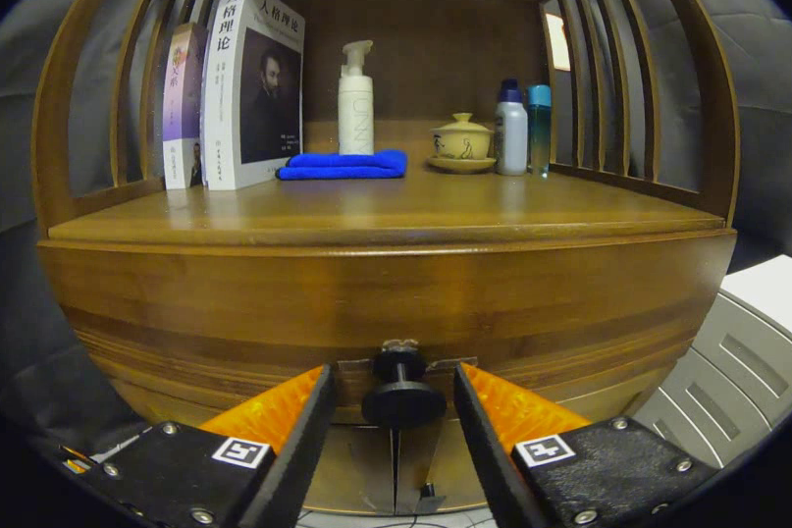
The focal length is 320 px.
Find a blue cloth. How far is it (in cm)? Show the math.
Location: (343, 164)
Edge pixels: (284, 166), (406, 163)
Span in pixels = √((406 - 284)² + (166 - 163)²) = 122 px
Real span ≈ 15.1 cm
Depth = focal length × real span / span in pixels = 320 × 15.1 / 122 = 39.6 cm
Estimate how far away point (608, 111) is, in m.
0.322
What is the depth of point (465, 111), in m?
0.532
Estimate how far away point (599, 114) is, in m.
0.331
